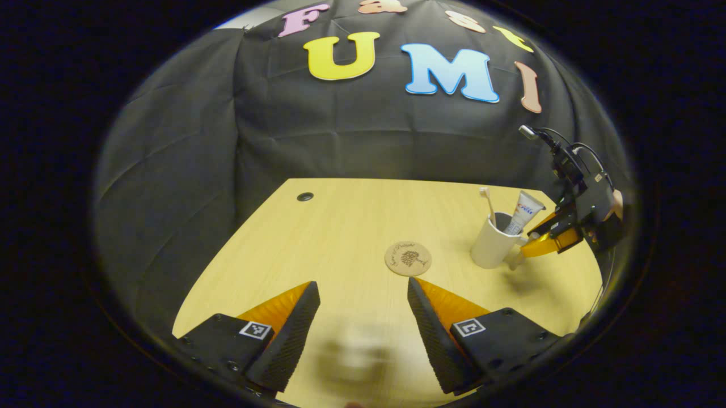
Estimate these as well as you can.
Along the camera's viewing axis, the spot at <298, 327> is 8.0 centimeters out.
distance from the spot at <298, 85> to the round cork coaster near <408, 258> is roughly 86.3 centimeters
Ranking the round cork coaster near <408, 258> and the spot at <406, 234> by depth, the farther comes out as the spot at <406, 234>.
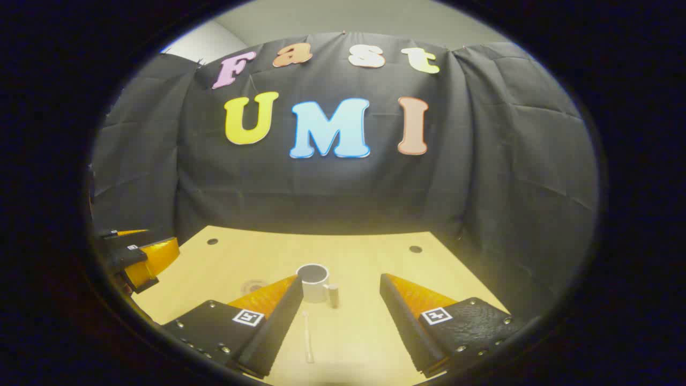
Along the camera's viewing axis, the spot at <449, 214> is 83.9 centimeters out.
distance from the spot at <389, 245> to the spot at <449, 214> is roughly 47.2 centimeters
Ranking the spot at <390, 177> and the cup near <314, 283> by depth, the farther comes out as the spot at <390, 177>.
